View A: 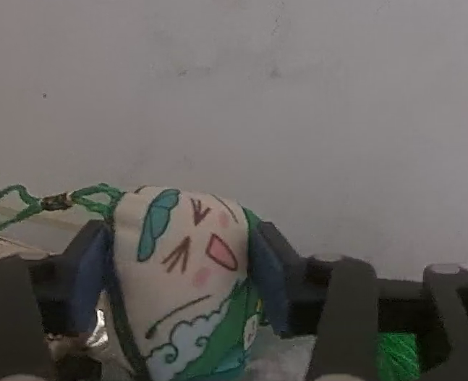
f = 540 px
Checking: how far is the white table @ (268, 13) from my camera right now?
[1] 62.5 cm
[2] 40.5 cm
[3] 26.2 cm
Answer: [3] 26.2 cm
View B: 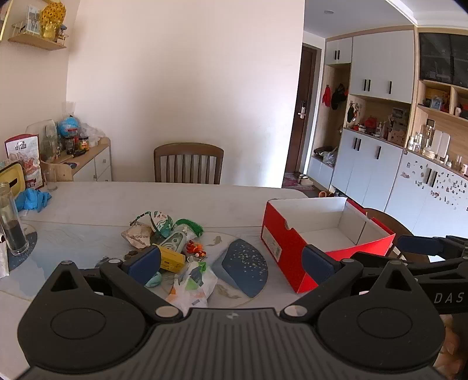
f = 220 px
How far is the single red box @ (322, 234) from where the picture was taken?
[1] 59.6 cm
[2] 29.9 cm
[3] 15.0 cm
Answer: [1] 59.6 cm
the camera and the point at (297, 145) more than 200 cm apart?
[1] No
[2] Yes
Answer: [2] Yes
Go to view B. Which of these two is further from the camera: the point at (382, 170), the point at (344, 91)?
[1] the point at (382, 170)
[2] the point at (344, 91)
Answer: [2] the point at (344, 91)
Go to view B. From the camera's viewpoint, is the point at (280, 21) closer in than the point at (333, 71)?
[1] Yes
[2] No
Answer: [1] Yes
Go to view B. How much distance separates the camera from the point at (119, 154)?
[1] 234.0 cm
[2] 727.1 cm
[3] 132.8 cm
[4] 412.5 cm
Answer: [3] 132.8 cm
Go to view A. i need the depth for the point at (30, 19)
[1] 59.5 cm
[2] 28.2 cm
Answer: [2] 28.2 cm
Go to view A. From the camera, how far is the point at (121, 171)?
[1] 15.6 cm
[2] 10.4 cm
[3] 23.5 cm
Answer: [3] 23.5 cm
